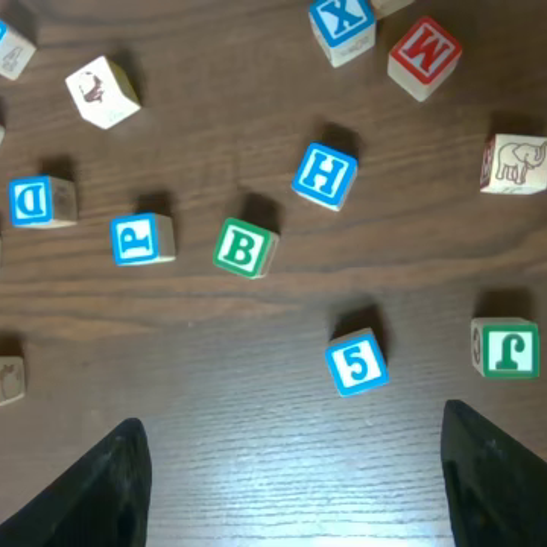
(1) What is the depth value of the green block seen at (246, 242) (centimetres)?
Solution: 29.8 cm
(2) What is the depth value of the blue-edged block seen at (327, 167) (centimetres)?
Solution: 28.9 cm
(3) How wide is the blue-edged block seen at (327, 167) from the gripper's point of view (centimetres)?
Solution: 3.1 cm
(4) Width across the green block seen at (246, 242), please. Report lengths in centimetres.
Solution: 3.4 cm
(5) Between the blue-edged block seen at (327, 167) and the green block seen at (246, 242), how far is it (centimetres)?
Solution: 6.5 cm
